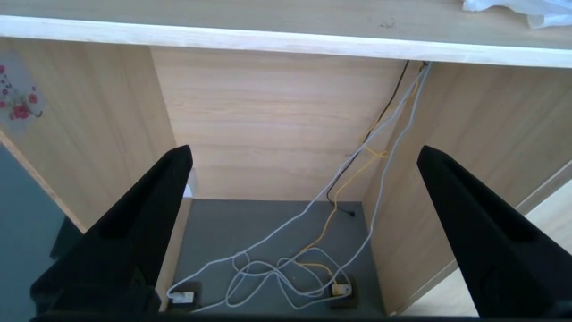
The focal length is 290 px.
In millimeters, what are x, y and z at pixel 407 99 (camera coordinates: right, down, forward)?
(356, -209, 853)

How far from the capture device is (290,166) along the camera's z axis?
1.101 meters

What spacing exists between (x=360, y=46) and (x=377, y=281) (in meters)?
1.003

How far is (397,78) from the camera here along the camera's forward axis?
2.696ft

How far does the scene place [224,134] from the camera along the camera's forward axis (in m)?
0.969

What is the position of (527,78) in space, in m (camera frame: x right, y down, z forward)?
(0.410, -0.160, 0.495)

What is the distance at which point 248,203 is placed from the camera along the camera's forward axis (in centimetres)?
121.9

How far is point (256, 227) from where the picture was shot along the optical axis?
1.159 m

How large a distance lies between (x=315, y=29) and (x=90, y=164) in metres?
0.498

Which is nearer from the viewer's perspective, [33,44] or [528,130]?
[33,44]

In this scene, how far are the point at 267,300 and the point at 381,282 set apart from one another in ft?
1.355

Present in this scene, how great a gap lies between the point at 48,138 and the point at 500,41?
59.8 cm

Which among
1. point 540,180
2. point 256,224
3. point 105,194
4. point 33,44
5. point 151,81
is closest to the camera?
point 33,44

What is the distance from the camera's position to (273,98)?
0.870 metres

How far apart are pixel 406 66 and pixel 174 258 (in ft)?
3.175

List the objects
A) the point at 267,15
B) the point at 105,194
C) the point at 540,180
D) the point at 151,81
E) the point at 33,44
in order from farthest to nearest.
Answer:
the point at 151,81, the point at 105,194, the point at 540,180, the point at 33,44, the point at 267,15

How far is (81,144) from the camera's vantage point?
52.2 centimetres

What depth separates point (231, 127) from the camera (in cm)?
94.6

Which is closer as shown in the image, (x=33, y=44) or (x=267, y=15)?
(x=267, y=15)

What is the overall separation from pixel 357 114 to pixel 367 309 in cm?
68.2

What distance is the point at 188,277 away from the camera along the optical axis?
40.97 inches

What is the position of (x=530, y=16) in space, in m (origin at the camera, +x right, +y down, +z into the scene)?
(0.254, -0.162, 0.304)

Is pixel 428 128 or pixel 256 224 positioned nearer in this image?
pixel 428 128
